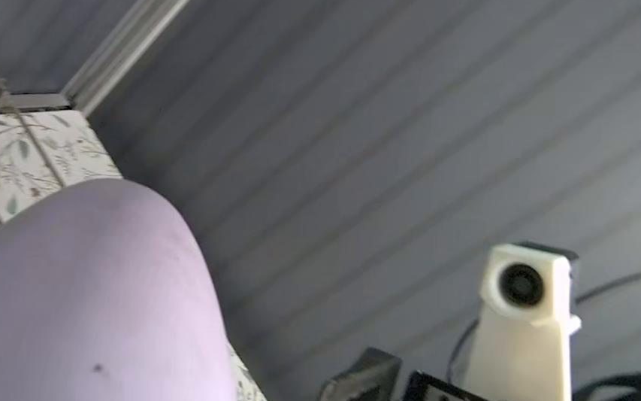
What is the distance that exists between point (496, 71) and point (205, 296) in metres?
0.585

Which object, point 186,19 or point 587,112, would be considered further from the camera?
point 186,19

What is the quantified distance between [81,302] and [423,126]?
61.1 cm

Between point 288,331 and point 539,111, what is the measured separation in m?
0.431

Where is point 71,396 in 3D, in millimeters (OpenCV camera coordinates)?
(-33, 24, 64)

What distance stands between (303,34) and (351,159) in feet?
0.553

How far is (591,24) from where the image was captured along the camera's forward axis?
23.59 inches

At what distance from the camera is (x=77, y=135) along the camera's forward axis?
69.3cm

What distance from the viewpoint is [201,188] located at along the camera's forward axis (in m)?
0.754

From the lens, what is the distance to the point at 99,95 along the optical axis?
0.760 meters

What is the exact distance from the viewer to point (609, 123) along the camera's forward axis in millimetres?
614

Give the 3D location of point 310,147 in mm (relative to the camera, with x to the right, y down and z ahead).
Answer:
(-18, -70, 701)

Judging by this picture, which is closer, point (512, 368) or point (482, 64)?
point (512, 368)

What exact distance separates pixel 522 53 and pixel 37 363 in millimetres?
640

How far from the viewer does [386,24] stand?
2.125ft

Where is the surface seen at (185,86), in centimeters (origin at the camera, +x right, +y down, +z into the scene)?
(-20.4, -16.1, 72.9)

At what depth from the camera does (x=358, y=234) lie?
0.707m

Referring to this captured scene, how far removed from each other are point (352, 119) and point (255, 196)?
0.176 meters

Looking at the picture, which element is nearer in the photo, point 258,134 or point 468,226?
point 468,226

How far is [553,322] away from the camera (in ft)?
0.870

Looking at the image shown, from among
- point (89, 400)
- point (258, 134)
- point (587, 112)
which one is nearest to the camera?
point (89, 400)

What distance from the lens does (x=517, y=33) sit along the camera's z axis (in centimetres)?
61.7

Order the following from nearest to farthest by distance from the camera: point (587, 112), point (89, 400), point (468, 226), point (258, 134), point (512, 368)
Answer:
point (89, 400), point (512, 368), point (587, 112), point (468, 226), point (258, 134)
